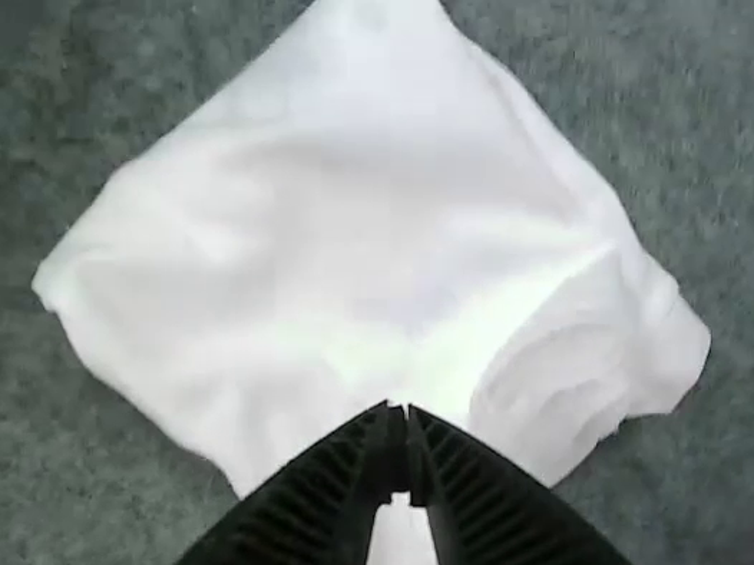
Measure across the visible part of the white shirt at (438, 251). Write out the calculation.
True span ≈ 15.7 cm
Edges: (202, 455), (567, 142)
Span in the image = sqrt((567 - 202)^2 + (455 - 142)^2) = 481 px
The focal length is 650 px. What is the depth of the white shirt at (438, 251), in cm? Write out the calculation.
Depth = focal length * true span / span in the image = 650 * 15.7 / 481 = 21.2 cm
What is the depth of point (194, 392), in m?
0.197
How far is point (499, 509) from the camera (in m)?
0.102
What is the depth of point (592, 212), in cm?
22.6
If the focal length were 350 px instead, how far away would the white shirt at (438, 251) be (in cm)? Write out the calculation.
Depth = focal length * true span / span in the image = 350 * 15.7 / 481 = 11.4 cm
